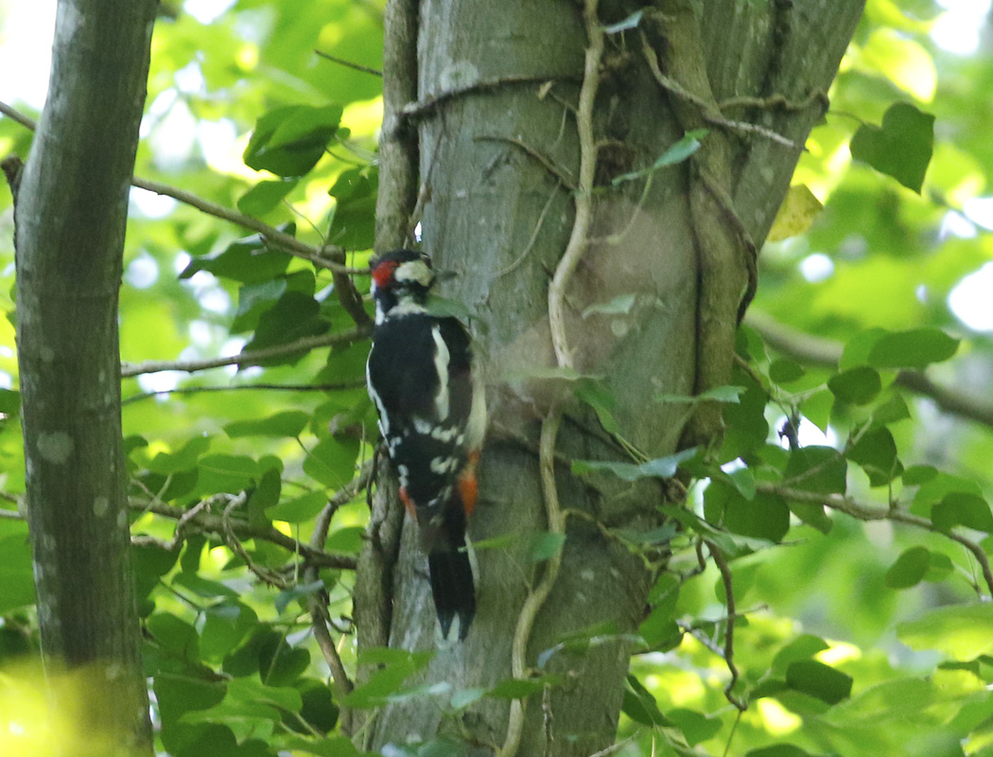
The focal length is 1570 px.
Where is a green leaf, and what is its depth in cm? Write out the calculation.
Position in the image: (635, 470)
Edge pixels: (572, 471), (695, 454)
Apparent span = √((695 − 572)² + (471 − 454)²) = 124 px
Real span ≈ 6.1 cm
Distance from the camera = focal length × real span / apparent span = 1570 × 6.1 / 124 = 77.2 cm
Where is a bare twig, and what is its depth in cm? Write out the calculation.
Position in the image: (322, 596)
Edge pixels: (341, 730), (368, 463)
Apparent span = √((368 − 341)² + (730 − 463)²) = 268 px
Real span ≈ 15.5 cm
Distance from the camera = focal length × real span / apparent span = 1570 × 15.5 / 268 = 90.8 cm
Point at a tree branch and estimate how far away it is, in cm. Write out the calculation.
Position in the image: (246, 356)
Edge pixels: (121, 376), (370, 334)
Apparent span = √((370 − 121)² + (376 − 334)²) = 253 px
Real span ≈ 15.2 cm
Distance from the camera = focal length × real span / apparent span = 1570 × 15.2 / 253 = 94.3 cm
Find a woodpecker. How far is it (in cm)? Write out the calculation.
Position in the image: (428, 422)
Edge pixels: (401, 250), (463, 637)
Apparent span = √((463 − 401)² + (637 − 250)²) = 392 px
Real span ≈ 23.0 cm
Distance from the camera = focal length × real span / apparent span = 1570 × 23.0 / 392 = 92.1 cm
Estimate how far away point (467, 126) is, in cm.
89.2
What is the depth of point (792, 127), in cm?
92.0
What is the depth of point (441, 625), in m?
0.812
